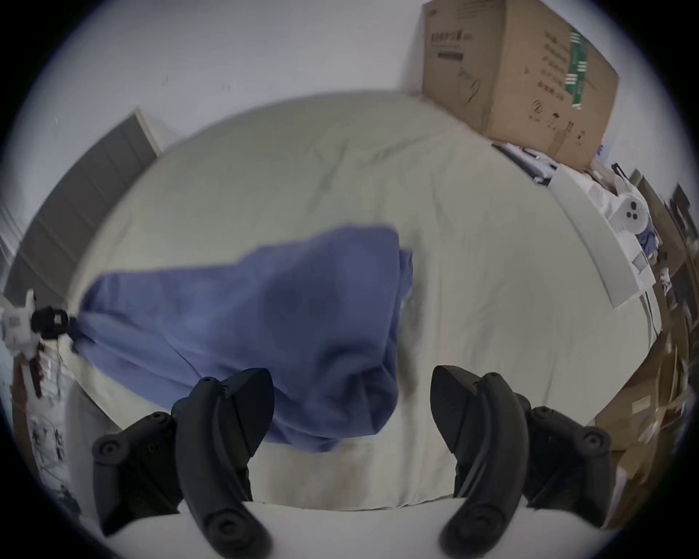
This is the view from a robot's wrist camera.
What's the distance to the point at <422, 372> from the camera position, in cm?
15.1 cm
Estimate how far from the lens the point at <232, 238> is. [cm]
24.0 cm
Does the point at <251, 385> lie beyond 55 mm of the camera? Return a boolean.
true
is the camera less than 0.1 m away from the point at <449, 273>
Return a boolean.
false
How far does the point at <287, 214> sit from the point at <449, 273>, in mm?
203 mm
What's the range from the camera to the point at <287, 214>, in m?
0.248 m
